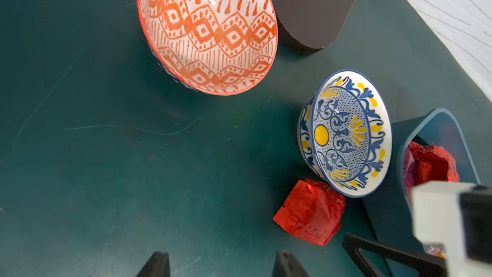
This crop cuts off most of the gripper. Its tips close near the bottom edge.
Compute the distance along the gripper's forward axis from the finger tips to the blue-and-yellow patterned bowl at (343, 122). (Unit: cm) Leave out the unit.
19.1
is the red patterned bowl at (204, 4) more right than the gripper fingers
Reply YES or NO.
NO
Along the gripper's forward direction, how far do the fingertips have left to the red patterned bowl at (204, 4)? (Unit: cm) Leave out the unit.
17.7
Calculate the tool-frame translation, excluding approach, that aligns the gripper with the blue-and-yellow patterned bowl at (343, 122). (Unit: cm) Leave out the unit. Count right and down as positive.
(13.9, 2.6)
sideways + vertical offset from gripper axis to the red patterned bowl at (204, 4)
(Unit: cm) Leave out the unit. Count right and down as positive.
(-1.8, -8.9)
